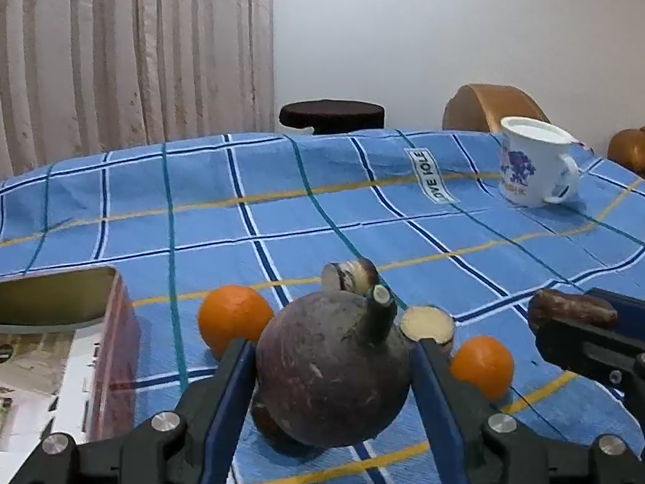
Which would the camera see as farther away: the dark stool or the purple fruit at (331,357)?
the dark stool
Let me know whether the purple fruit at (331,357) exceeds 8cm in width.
no
